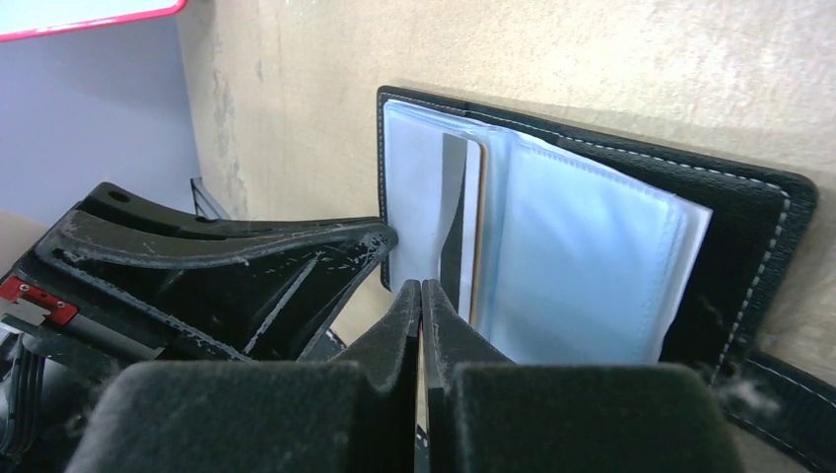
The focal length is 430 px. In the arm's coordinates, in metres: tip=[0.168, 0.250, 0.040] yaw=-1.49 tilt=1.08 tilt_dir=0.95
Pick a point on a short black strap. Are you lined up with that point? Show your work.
Short black strap: pixel (800, 429)
Spot straight below the gripper: (466, 275)
Offset right in the image: about 0.099 m
Offset up in the image: about -0.008 m
Image right, in the arm's axes = (cos(yaw), sin(yaw)) = (cos(-1.49), sin(-1.49)) = (0.081, -0.997)
Image up, in the arm's axes = (-sin(yaw), cos(yaw)) = (0.997, 0.081)
Move = offset right * image right + offset up * image up = 0.099 * (0.081, -0.997) + (-0.008) * (0.997, 0.081) = (0.000, -0.099) m
Target = tip + move = (0.168, 0.250) + (0.000, -0.099) = (0.168, 0.151) m
Distance to move = sqrt(0.000^2 + (-0.099)^2) = 0.099 m
Lined up (within 0.02 m)? 0.099 >= 0.02, so no
